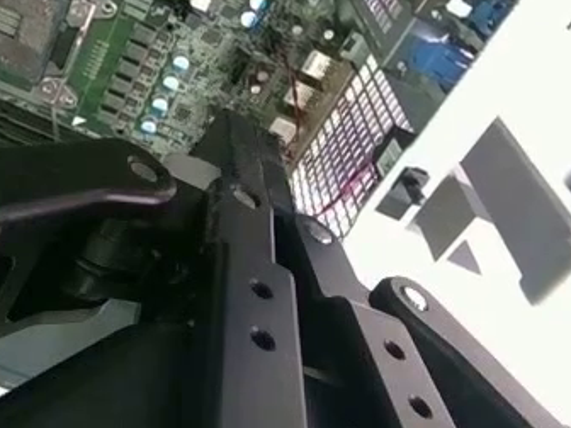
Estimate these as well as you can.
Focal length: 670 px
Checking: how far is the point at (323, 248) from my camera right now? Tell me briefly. Seen from the camera, the point at (323, 248) lies at a depth of 123 mm.
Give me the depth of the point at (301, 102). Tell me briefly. The camera is separated from the point at (301, 102) by 346 mm.
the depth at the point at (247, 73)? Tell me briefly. The estimated depth of the point at (247, 73) from the camera is 351 mm.
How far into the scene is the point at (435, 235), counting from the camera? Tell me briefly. The point at (435, 235) has a depth from the camera of 410 mm.
